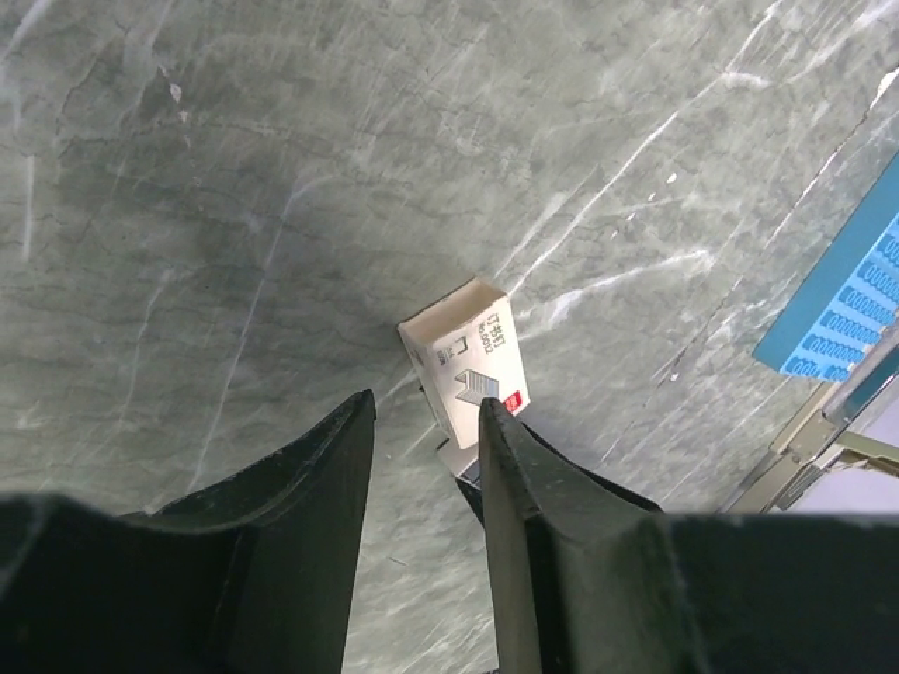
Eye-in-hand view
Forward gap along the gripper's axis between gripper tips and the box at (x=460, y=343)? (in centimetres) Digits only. 2.1
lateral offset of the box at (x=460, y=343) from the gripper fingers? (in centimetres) right: 0.9
